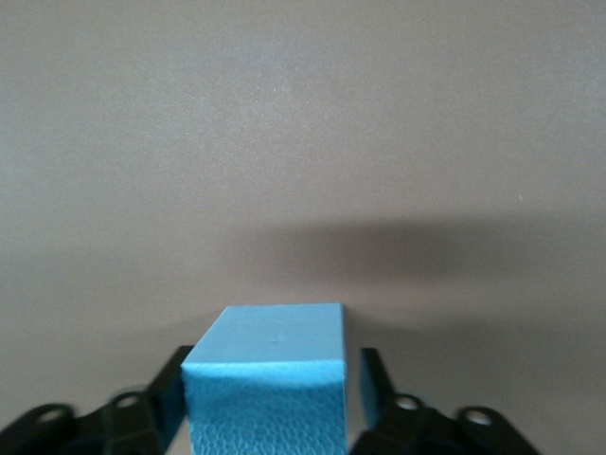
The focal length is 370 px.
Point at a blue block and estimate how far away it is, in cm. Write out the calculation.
Location: (263, 374)
Endpoints: (184, 380), (345, 379)
Size in pixels = √((345 − 184)² + (380 − 379)²) = 161 px
Physical size ≈ 5.7 cm
Depth = focal length × physical size / size in pixels = 370 × 5.7 / 161 = 13.1 cm
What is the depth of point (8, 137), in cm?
18.5
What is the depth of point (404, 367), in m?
0.186
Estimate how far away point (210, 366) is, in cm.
12.9
